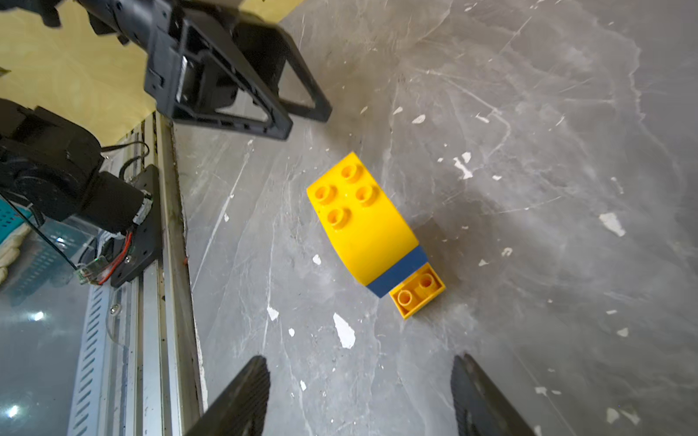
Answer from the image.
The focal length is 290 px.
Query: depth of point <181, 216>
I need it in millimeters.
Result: roughly 387 millimeters
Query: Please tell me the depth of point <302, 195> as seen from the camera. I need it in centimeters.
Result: roughly 30.1 centimeters
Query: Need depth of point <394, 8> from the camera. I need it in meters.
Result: roughly 0.407 meters
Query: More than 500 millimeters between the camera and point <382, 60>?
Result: no
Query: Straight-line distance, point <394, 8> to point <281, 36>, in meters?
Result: roughly 0.263 meters
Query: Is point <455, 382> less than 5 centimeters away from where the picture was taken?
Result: no
